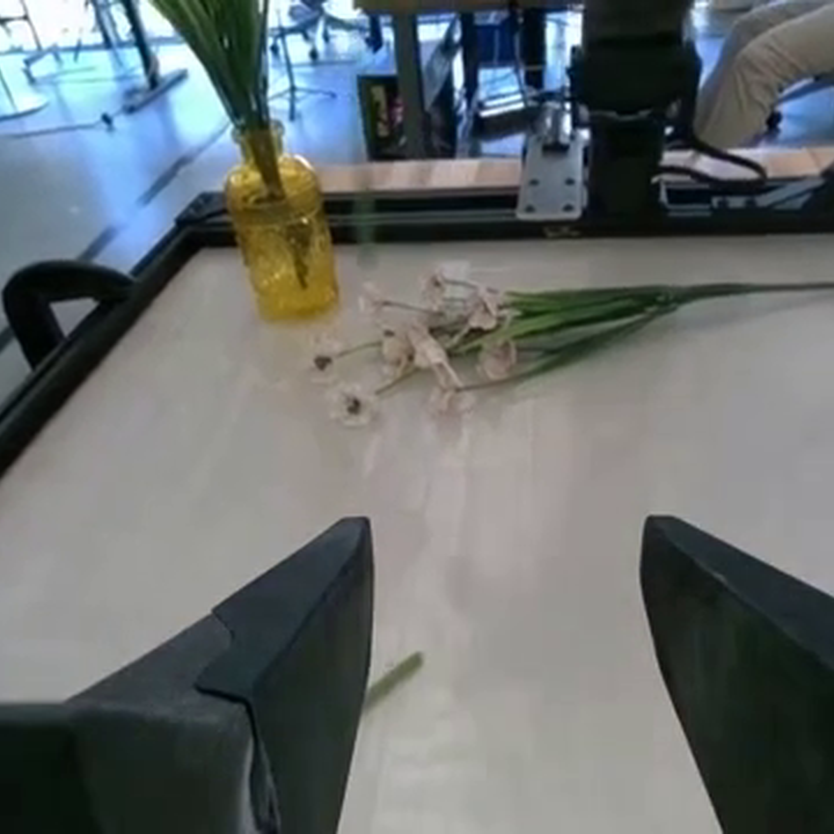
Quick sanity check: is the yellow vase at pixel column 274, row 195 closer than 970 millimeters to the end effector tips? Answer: yes
